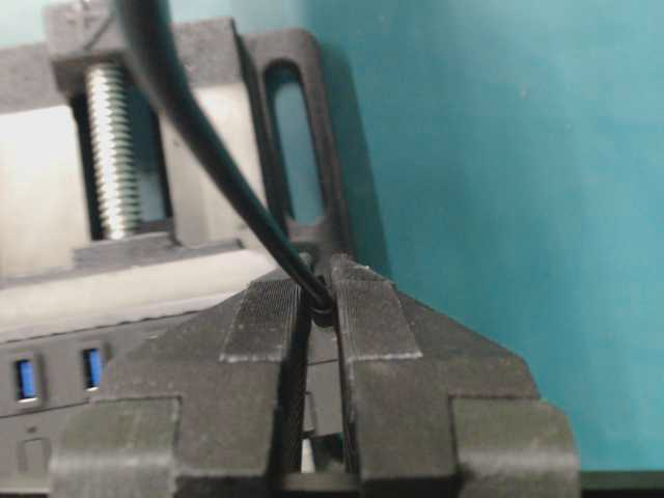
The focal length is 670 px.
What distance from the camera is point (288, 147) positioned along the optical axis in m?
0.284

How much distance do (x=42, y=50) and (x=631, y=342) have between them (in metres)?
0.261

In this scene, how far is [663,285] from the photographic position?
28.1cm

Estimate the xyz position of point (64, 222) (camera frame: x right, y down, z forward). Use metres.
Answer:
(-0.096, -0.013, 0.245)

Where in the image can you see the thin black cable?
[201,131]

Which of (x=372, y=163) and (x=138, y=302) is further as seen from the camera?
(x=372, y=163)

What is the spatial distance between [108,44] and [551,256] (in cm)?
19.0

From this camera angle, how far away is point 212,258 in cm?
22.0

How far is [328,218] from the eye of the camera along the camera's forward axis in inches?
10.63

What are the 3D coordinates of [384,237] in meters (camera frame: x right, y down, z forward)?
(0.023, -0.009, 0.279)

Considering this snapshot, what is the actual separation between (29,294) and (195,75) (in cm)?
10.3

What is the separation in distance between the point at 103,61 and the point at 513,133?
166mm

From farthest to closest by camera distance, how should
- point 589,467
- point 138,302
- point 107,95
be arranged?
point 589,467 > point 107,95 > point 138,302

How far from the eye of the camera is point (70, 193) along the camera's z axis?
247 mm

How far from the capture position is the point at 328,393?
0.215 m

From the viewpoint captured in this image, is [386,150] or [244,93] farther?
[386,150]

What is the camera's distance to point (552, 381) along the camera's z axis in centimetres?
27.4

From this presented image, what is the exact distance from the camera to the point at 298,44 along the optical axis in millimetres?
278
